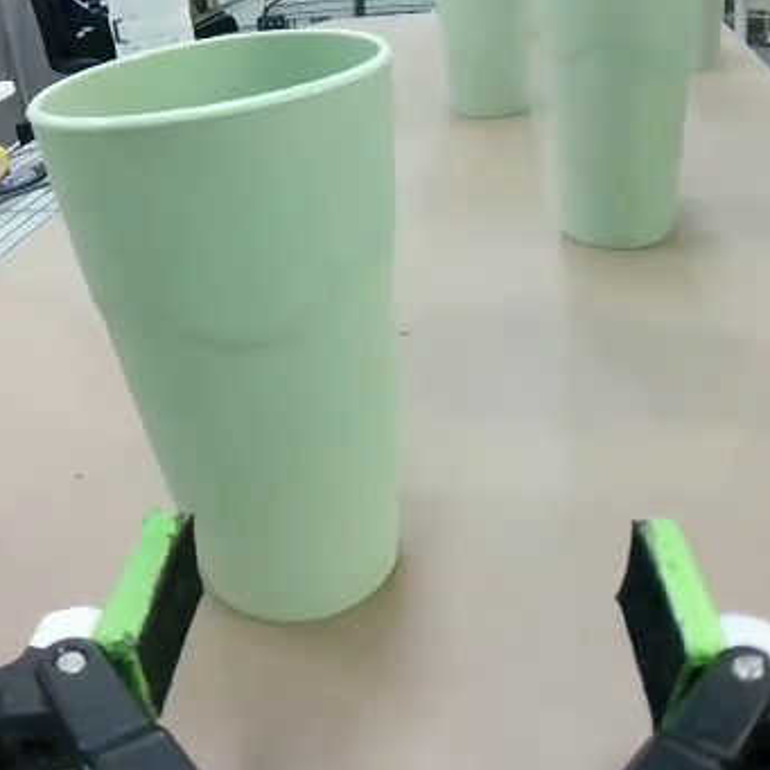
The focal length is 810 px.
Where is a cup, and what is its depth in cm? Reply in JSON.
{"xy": [220, 170], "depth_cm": 15.9}
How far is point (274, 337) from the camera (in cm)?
18.4
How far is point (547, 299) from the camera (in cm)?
40.0
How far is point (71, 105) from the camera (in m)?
0.20
